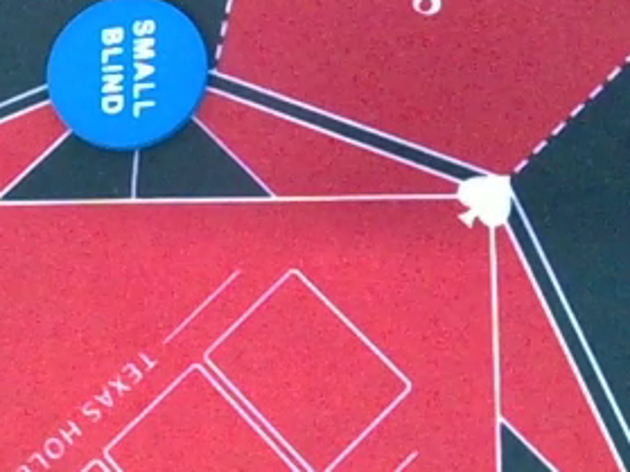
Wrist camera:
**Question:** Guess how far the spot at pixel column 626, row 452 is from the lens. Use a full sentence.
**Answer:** The spot at pixel column 626, row 452 lies at roughly 23.0 centimetres from the camera.

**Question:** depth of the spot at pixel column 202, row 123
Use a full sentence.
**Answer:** The spot at pixel column 202, row 123 appears at a camera distance of 25.7 centimetres.

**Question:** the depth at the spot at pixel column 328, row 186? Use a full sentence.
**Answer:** The range from the camera to the spot at pixel column 328, row 186 is 25.1 centimetres.

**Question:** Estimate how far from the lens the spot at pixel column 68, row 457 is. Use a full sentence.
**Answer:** The estimated depth of the spot at pixel column 68, row 457 from the camera is 23.6 centimetres.

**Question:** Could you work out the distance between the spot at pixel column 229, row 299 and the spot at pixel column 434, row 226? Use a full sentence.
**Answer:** The distance separating the spot at pixel column 229, row 299 and the spot at pixel column 434, row 226 is roughly 6.0 centimetres.

